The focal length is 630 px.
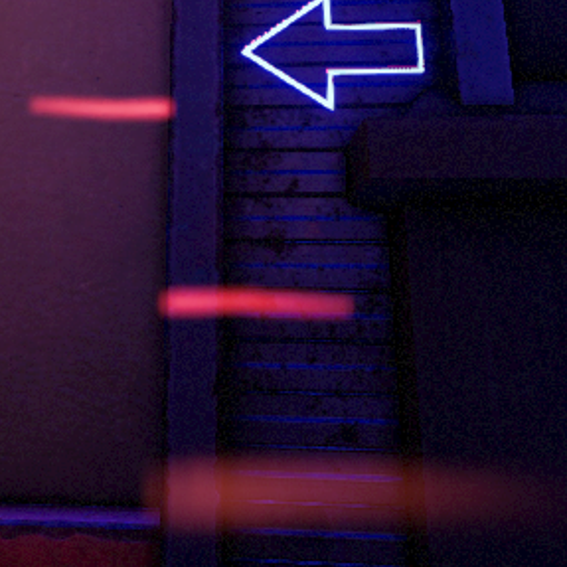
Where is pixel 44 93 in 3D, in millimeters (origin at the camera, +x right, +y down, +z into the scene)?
(-2147, -1705, 5235)

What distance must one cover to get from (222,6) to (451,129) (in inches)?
77.3

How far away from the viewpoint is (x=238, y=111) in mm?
4857

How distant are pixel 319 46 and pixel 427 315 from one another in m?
2.23

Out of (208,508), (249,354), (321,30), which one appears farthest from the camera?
(321,30)

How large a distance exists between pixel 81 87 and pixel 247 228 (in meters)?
2.08

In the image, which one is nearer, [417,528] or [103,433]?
[417,528]

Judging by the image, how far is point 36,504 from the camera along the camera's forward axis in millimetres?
4898

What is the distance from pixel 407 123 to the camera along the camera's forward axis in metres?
4.28

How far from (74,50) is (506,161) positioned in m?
3.68

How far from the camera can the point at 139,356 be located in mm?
5154

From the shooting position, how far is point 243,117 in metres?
4.86

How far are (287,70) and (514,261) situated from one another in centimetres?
214

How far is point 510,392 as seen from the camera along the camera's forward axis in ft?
14.6

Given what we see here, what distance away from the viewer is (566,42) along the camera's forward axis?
205 inches

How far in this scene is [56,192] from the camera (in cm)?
517

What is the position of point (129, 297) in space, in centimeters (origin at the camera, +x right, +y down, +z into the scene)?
(-130, 10, 518)

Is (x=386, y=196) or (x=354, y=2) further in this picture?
(x=354, y=2)

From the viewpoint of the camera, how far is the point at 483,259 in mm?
4529

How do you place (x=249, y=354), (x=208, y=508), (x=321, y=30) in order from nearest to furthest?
(x=208, y=508) → (x=249, y=354) → (x=321, y=30)

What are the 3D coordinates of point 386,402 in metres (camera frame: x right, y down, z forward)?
(0.66, 0.78, 4.74)

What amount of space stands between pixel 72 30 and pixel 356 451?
4.23 m

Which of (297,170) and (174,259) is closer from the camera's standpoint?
(174,259)
